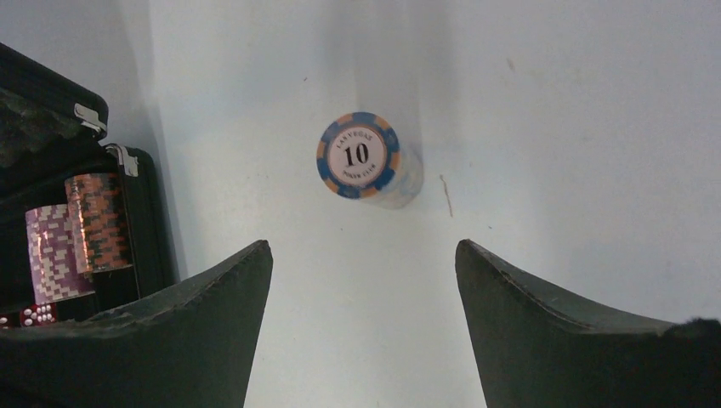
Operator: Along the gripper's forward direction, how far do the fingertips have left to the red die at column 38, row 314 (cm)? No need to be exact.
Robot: 3
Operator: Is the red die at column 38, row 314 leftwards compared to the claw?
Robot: Yes
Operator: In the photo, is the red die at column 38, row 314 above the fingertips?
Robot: No
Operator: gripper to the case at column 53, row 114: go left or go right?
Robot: left
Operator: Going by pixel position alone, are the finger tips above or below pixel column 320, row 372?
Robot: Above
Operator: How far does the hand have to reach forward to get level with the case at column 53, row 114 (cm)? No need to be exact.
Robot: 11
